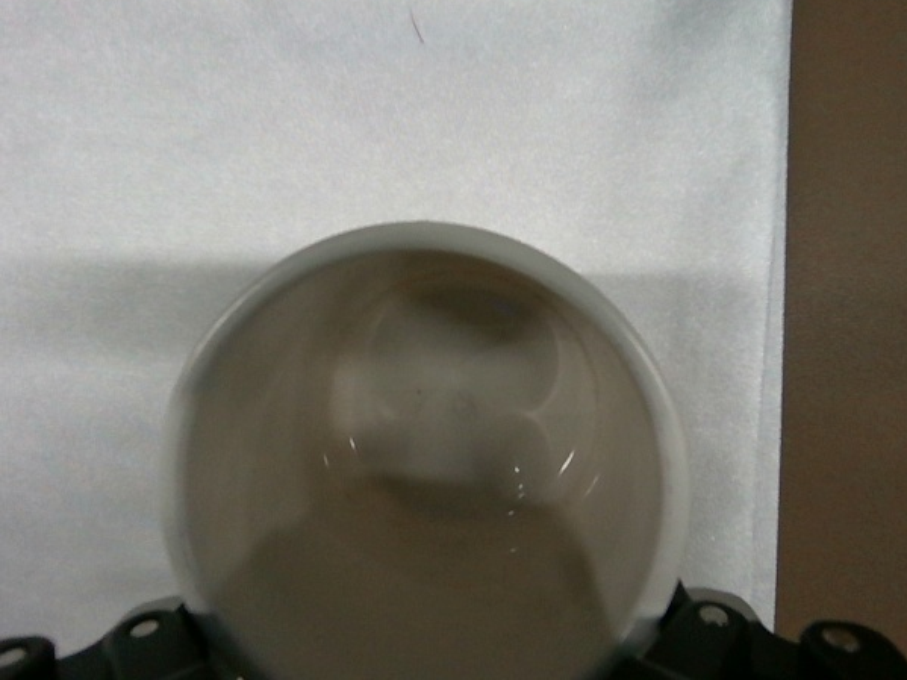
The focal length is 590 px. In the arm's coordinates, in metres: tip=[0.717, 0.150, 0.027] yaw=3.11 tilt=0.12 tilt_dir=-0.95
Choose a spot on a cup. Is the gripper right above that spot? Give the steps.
Cup: pixel (426, 482)
Going straight down, the gripper lands at: (449, 530)
Gap right in the image ≈ -0.007 m
Gap up in the image ≈ 0.011 m
Image right, in the arm's axes = (cos(yaw), sin(yaw)) = (cos(3.11), sin(3.11)) = (-1.000, 0.032)
Image up, in the arm's axes = (-sin(yaw), cos(yaw)) = (-0.032, -1.000)
Move = gap right * image right + gap up * image up = -0.007 * (-1.000, 0.032) + 0.011 * (-0.032, -1.000) = (0.007, -0.011) m
New position = tip + move = (0.717, 0.150) + (0.007, -0.011) = (0.724, 0.139) m
Distance to move = sqrt(0.007^2 + (-0.011)^2) = 0.013 m
Lined up (within 0.02 m)? 0.013 < 0.02, so yes
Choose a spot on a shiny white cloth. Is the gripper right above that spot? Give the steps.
Shiny white cloth: pixel (214, 112)
Going straight down, the gripper lands at: (449, 530)
Gap right in the image ≈ -0.077 m
Gap up in the image ≈ 0.127 m
Image right, in the arm's axes = (cos(yaw), sin(yaw)) = (cos(3.11), sin(3.11)) = (-1.000, 0.032)
Image up, in the arm's axes = (-sin(yaw), cos(yaw)) = (-0.032, -1.000)
Move = gap right * image right + gap up * image up = -0.077 * (-1.000, 0.032) + 0.127 * (-0.032, -1.000) = (0.073, -0.129) m
New position = tip + move = (0.717, 0.150) + (0.073, -0.129) = (0.790, 0.021) m
Distance to move = sqrt(0.073^2 + (-0.129)^2) = 0.148 m
Lined up (within 0.02 m)? 0.148 >= 0.02, so no
